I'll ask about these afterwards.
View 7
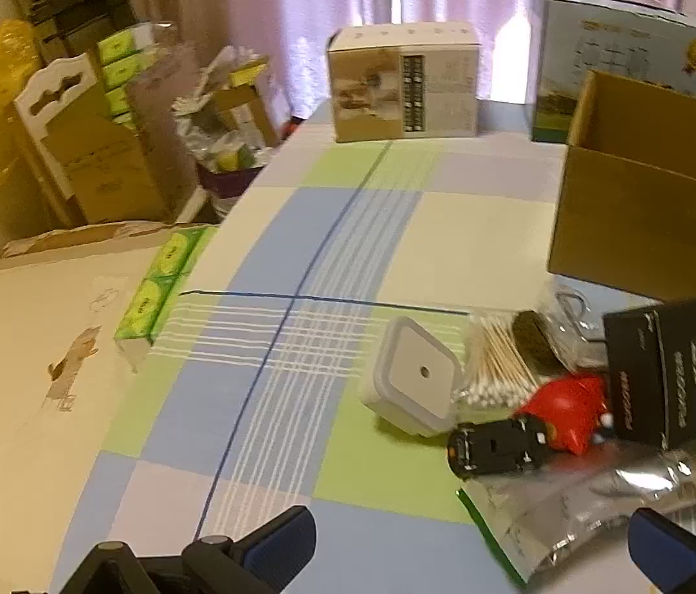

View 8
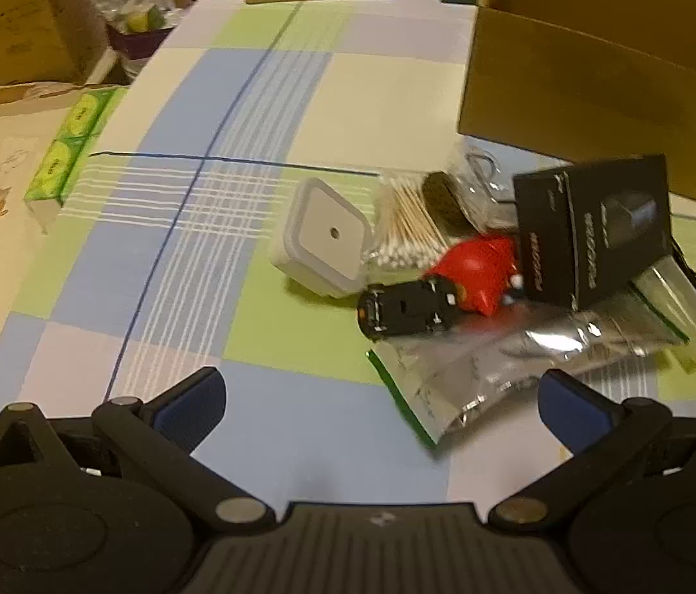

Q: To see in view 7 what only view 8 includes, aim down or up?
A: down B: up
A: A
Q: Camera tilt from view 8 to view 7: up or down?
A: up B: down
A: A
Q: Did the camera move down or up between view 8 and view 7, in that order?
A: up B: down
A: A
